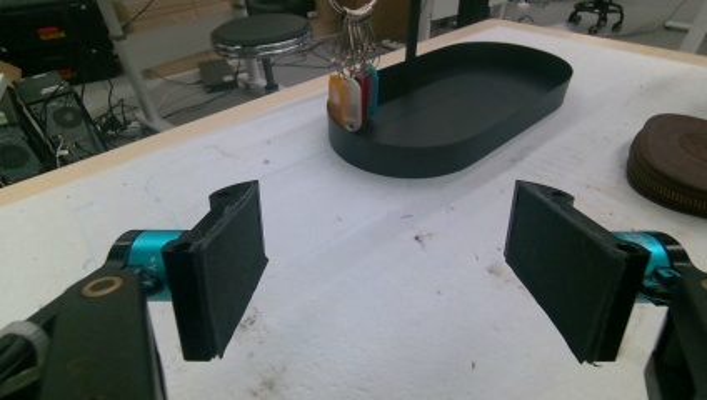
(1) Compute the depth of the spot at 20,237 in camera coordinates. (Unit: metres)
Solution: 0.258 m or so.
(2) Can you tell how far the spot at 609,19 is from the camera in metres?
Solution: Around 2.618 m.
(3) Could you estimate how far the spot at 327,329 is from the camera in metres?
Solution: Estimated at 0.194 m.
